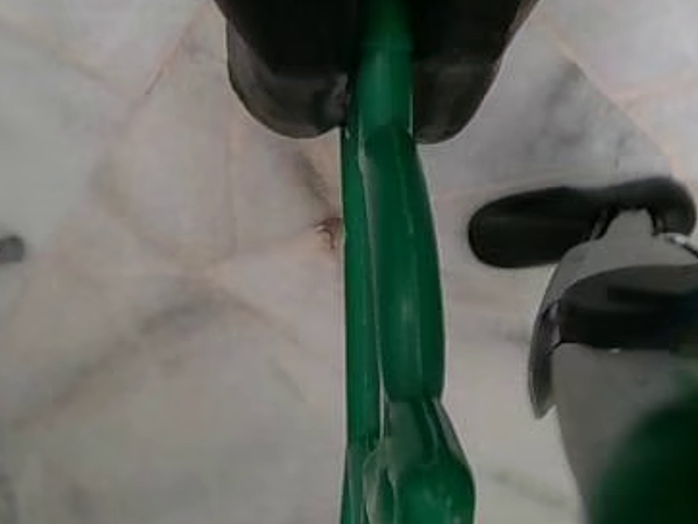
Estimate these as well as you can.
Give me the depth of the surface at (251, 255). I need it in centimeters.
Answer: 71.5 centimeters.
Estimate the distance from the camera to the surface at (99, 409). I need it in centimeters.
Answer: 78.5 centimeters.
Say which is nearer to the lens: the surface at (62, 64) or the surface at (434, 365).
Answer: The surface at (434, 365).
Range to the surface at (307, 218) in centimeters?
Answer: 69.8 centimeters.
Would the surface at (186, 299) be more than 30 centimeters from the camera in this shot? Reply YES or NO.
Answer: YES.
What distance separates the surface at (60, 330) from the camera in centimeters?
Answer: 75.8 centimeters.
